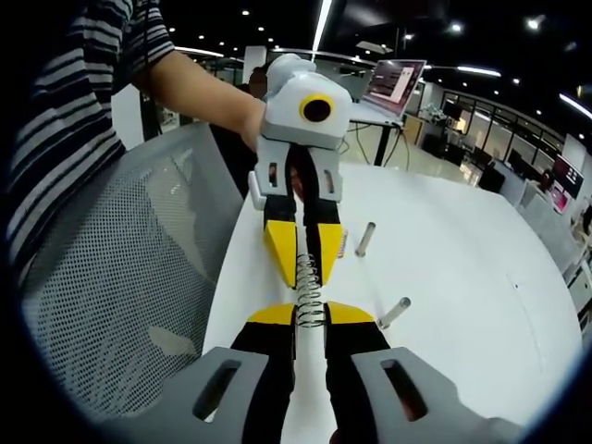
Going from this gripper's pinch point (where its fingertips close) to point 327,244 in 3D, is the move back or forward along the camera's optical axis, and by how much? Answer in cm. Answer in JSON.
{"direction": "forward", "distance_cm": 2.1}

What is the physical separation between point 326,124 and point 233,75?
241.81 inches

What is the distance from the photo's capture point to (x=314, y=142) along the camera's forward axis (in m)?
0.171

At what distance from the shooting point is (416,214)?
39.2 cm

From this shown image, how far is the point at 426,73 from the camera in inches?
146.08

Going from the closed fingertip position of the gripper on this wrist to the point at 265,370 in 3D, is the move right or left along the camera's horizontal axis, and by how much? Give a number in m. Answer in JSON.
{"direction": "left", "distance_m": 0.017}

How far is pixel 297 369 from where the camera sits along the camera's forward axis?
0.500ft

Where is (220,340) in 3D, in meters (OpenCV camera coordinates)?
(-0.087, 0.128, 0.164)

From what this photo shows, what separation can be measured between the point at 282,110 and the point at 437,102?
253.99 inches

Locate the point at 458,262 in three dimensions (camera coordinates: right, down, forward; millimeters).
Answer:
(293, 81, 282)

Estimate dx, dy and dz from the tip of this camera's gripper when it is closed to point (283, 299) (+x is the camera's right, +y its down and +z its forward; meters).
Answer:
(-0.028, 0.032, 0.092)

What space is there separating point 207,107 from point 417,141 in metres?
5.363

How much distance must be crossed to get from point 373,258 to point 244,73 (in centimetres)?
606.5

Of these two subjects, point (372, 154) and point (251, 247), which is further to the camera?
point (372, 154)

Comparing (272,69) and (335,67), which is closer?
(272,69)

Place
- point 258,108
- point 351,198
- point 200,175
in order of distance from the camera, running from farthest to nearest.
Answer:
point 351,198 > point 200,175 > point 258,108

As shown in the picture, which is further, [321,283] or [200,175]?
[200,175]

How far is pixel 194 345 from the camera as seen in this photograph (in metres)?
0.175

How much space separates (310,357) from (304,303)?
95 mm

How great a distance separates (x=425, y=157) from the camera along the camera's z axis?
12.379ft

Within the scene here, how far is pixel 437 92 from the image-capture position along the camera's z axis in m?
3.888

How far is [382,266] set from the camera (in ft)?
0.880

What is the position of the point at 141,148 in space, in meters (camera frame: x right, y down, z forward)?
(-0.199, -0.087, 0.168)

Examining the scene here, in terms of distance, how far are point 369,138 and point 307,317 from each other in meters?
4.111

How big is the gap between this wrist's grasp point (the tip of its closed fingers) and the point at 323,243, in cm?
4.9

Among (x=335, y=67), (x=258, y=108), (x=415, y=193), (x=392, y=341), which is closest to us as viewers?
(x=392, y=341)

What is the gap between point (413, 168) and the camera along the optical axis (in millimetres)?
2974
